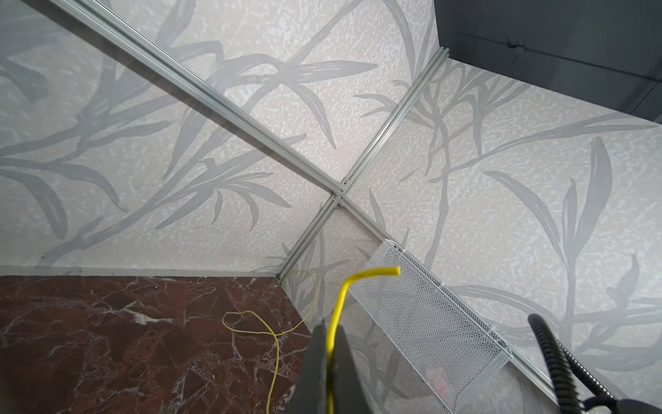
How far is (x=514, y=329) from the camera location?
55.5 cm

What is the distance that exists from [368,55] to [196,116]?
44.9 cm

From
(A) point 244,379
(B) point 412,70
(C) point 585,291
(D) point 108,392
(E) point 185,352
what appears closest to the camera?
(D) point 108,392

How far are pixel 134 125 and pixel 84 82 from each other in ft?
0.243

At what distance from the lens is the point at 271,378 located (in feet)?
1.672

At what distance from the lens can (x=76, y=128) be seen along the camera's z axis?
0.346m

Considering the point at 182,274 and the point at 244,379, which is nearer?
the point at 244,379

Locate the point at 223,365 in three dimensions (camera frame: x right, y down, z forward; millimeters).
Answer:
(-213, 297, 464)

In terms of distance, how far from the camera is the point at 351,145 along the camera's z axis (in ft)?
2.561

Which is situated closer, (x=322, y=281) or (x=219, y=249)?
(x=219, y=249)

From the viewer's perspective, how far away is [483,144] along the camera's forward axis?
681mm

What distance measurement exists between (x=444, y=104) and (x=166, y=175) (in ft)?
2.645

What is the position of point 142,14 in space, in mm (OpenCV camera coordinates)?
(-262, -251, 325)

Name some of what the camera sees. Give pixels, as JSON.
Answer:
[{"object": "yellow cable", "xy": [338, 304]}]

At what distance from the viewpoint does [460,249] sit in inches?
25.54

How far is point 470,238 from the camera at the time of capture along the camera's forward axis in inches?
25.33

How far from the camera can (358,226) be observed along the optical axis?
2.672ft

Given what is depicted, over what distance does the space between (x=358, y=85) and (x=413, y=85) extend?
0.269 meters
